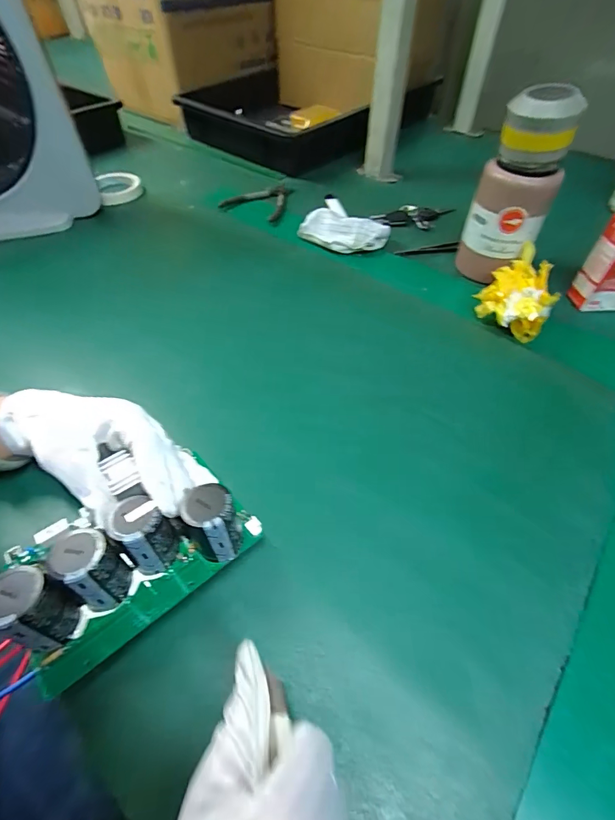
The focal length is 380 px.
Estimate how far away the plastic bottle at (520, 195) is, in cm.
48.1
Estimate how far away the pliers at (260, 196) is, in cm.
68.5
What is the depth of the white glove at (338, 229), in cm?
60.0
